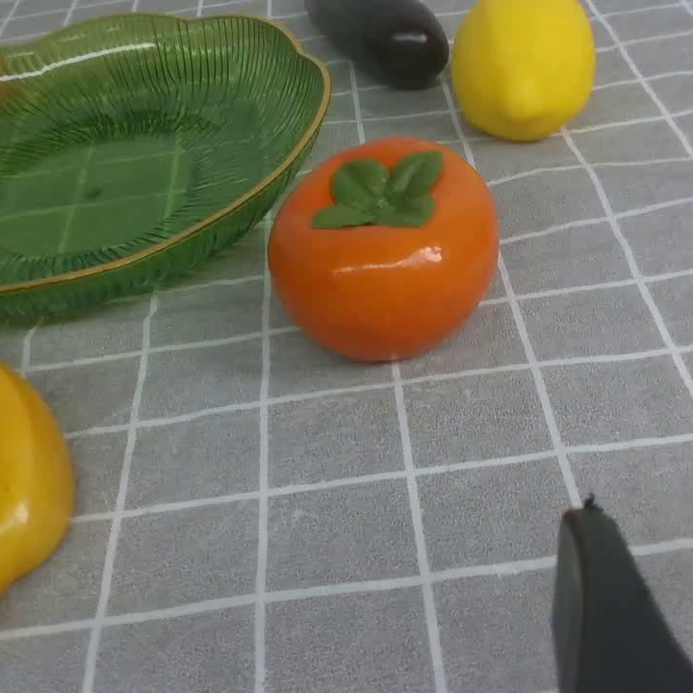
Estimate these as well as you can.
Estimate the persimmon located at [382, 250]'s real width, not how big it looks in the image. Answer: Somewhere near 8.2 centimetres.
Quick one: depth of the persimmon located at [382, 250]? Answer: 28.1 centimetres, roughly.
